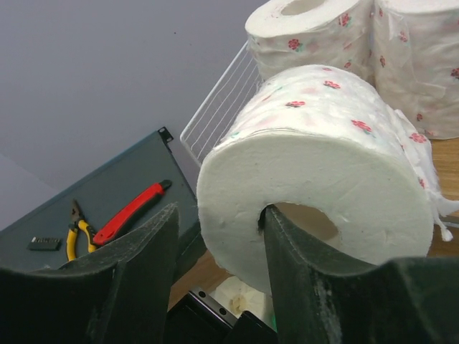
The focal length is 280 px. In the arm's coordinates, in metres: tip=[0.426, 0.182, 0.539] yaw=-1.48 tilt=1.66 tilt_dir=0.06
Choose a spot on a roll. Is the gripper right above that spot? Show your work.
Roll: pixel (316, 147)
Going straight down, the gripper lands at: (219, 210)
Gap right in the picture ≈ 0.055 m
Gap up in the picture ≈ -0.011 m (as if seen from straight overhead; perspective puts the point's pixel above the landing spot)
Picture right, in the arm's axes = (cos(yaw), sin(yaw)) = (cos(-1.48), sin(-1.48)) = (0.091, -0.996)
Picture up, in the arm's axes = (-sin(yaw), cos(yaw)) = (0.996, 0.091)
Move = gap right × picture right + gap up × picture up = 0.055 × (0.091, -0.996) + (-0.011) × (0.996, 0.091) = (-0.006, -0.056) m
Target = tip + move = (0.426, 0.182) + (-0.006, -0.056) = (0.420, 0.126) m
Length of the move = √((-0.006)² + (-0.056)²) = 0.056 m
Lined up (within 0.02 m)? 0.056 ≥ 0.02, so no
